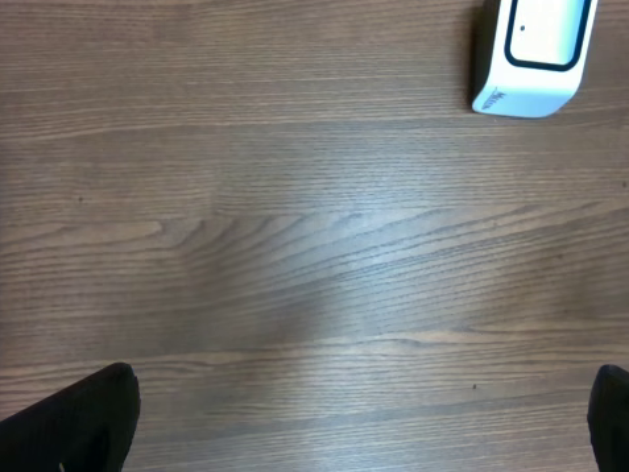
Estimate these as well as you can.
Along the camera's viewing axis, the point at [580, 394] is 0.412 m out.
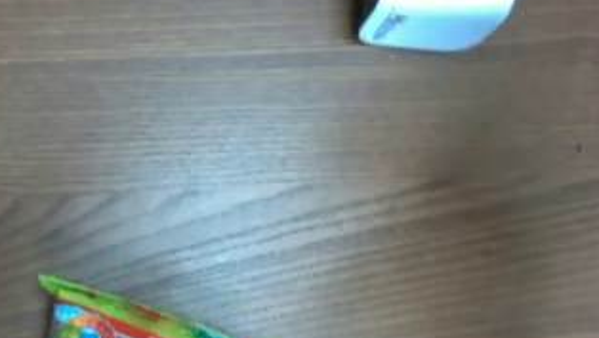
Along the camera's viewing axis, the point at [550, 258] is 0.486 m out.
